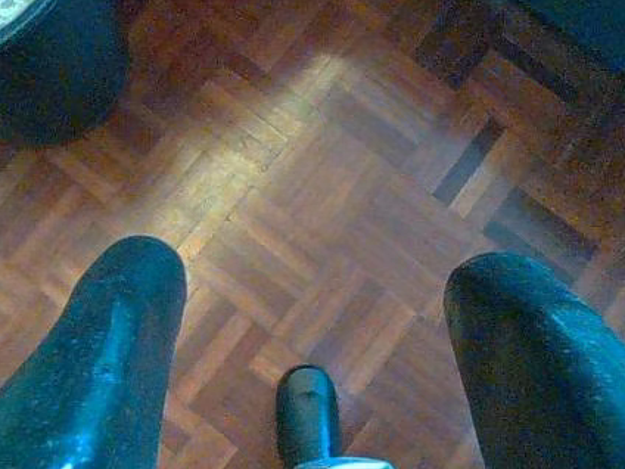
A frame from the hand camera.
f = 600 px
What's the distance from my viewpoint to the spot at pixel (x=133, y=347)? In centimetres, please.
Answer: Approx. 6.9cm.
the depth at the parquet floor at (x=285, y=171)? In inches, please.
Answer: Approx. 28.0in.
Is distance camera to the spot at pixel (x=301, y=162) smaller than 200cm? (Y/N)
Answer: Y.
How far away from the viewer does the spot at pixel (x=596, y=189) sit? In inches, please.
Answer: Approx. 29.2in.
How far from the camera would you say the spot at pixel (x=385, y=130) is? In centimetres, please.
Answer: Approx. 73.0cm.
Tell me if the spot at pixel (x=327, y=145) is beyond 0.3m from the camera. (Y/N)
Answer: Y.
